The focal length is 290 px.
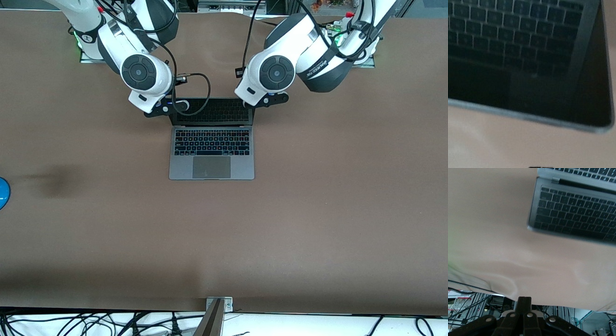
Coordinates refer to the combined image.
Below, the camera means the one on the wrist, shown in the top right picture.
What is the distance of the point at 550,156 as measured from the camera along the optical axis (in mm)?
476

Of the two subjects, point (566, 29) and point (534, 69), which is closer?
point (534, 69)

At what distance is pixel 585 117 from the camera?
0.566ft

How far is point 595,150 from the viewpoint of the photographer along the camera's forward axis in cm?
45.1

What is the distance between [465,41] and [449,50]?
1.5 cm

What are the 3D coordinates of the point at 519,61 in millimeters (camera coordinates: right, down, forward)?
(-8, -16, 208)

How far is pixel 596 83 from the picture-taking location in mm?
194

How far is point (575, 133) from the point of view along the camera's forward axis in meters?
0.43

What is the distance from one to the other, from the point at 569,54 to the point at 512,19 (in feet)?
0.20

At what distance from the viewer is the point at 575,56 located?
0.707 feet

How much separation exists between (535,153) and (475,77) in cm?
31.1

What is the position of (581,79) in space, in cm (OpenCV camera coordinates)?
(3.4, -0.3, 19.8)

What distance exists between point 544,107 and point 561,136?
10.90 inches

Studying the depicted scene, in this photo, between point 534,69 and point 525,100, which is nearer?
point 525,100

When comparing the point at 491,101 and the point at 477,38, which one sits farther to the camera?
the point at 477,38

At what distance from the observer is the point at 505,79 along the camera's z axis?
0.19 m

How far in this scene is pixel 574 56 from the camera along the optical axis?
0.704 ft

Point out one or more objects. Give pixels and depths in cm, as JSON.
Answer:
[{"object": "laptop", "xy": [471, 27], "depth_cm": 23.0}]
